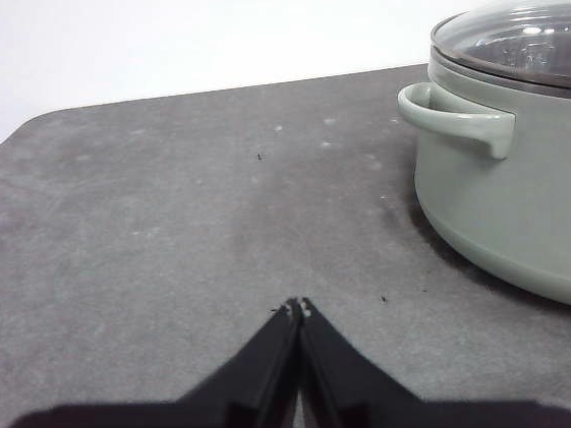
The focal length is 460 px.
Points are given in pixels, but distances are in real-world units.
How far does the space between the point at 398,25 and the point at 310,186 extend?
435 mm

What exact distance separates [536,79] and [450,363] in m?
0.157

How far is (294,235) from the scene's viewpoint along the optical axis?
0.385 m

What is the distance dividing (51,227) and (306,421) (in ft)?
1.298

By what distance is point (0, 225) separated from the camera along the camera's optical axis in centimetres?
44.8

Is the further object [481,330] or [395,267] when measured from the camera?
[395,267]

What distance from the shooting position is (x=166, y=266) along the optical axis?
0.363 meters

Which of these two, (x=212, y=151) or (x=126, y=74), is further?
(x=126, y=74)

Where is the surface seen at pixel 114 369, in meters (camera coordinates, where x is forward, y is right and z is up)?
(0.280, -0.102, -0.093)

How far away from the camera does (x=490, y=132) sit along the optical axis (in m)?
0.239

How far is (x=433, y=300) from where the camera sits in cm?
30.2

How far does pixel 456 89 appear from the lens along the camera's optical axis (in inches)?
10.43

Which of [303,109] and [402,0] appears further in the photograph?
[402,0]

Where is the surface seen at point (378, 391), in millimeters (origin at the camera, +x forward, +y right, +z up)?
(81, 16, -31)

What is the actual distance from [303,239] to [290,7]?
47.5 cm

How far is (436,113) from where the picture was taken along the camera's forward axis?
0.245 metres

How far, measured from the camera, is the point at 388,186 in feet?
1.439

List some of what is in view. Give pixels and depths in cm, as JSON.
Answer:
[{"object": "steamer", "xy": [534, 179], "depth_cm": 23.9}]
